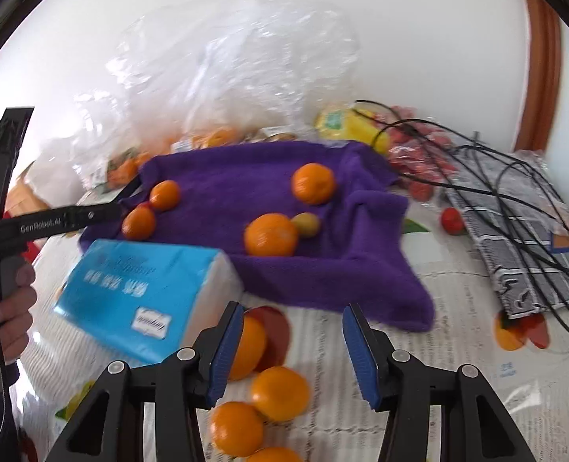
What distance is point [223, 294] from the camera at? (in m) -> About 0.156m
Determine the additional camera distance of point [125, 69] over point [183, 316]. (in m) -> About 0.057m
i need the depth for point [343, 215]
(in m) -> About 0.209m
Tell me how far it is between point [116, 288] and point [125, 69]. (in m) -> About 0.223m
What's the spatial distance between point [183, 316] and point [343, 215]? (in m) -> About 0.152m
